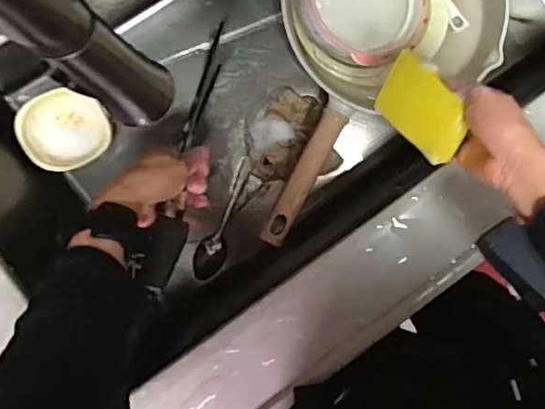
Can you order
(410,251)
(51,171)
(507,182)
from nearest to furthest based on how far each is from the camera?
(507,182) → (410,251) → (51,171)

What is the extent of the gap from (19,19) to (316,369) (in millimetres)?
441

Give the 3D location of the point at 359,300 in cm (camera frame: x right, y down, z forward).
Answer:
(9.2, 9.3, 55.8)

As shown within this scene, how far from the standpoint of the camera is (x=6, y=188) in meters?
0.70

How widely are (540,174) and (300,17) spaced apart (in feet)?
1.19

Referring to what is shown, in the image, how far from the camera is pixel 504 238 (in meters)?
0.39

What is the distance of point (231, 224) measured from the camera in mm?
782

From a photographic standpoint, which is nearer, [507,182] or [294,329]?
[507,182]

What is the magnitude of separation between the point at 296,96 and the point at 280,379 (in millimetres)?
358

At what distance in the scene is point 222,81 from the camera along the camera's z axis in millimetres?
752

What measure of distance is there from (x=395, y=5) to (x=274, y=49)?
0.586ft

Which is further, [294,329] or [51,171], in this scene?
[51,171]

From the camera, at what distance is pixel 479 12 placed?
68.4cm

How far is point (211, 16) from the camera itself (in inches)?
31.20

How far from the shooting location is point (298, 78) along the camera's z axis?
29.21 inches

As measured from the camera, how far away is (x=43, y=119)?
2.412 feet

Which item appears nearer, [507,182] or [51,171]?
[507,182]

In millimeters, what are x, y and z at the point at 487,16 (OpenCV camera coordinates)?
(289, -253, 664)

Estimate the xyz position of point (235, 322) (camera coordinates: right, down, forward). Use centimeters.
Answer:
(-2.7, 10.9, 57.3)

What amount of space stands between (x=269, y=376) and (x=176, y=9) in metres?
0.48

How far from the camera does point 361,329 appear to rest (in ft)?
1.84

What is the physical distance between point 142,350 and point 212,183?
0.23m

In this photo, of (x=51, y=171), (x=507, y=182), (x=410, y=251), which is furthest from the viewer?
(x=51, y=171)
